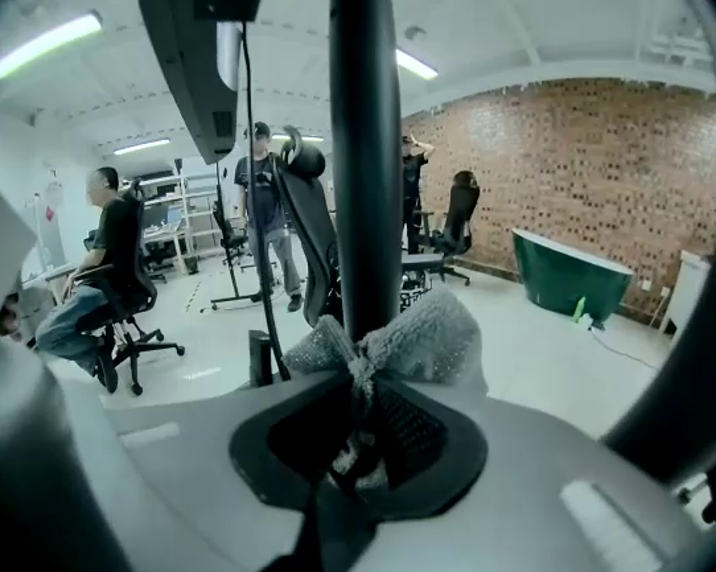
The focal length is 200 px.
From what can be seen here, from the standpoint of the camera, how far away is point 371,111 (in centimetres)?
9.6

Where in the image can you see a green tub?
(570, 270)

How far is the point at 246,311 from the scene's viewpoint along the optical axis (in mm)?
1724

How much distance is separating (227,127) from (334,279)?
561mm

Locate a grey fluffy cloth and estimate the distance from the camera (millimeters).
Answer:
[406,336], 106 millimeters

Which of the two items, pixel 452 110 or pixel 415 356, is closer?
pixel 415 356

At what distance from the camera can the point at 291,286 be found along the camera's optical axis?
1814 millimetres

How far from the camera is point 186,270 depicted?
273.6cm

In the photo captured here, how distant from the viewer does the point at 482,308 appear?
166.9 cm

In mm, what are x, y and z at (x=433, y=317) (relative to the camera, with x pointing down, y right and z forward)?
(18, 43, 108)

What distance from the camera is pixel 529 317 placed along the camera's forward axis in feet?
4.768

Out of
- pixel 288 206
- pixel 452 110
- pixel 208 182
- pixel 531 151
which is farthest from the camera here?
pixel 208 182

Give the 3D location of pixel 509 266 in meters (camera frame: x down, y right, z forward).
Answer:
(-0.234, 1.976, 2.212)

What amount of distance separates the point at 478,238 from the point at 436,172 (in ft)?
3.992

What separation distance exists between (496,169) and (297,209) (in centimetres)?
267.9

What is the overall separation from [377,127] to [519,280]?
2.862 m

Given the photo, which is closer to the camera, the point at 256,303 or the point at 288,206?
the point at 288,206

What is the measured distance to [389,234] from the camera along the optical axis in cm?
13.2

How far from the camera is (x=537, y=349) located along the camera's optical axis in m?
1.087

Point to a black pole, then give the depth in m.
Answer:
(365, 131), 0.101 m
